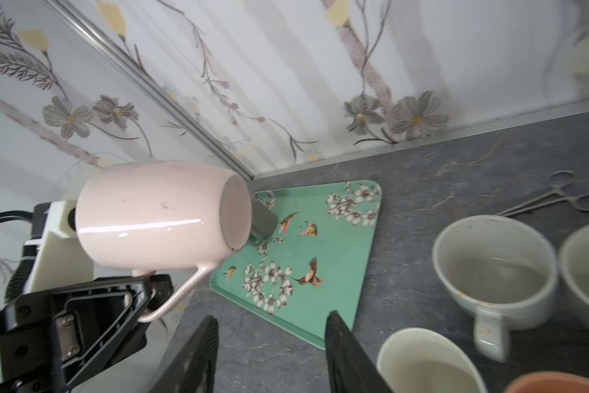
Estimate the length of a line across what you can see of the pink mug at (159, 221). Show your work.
Physical size ≈ 10.6 cm
Edges: (104, 265), (227, 169)
Size in pixels = sqrt((227 - 104)^2 + (265 - 169)^2) = 156 px
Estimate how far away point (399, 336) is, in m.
0.233
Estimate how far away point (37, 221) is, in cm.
20.1
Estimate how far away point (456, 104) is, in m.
0.421
